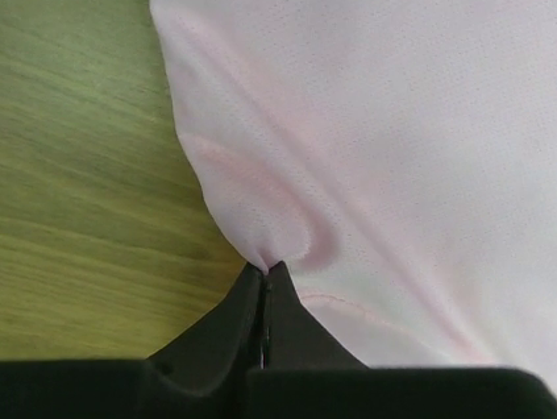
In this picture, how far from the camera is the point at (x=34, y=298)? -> ~7.2 in.
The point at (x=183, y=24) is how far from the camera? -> ~5.5 in.
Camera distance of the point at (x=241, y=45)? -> ~5.7 in.
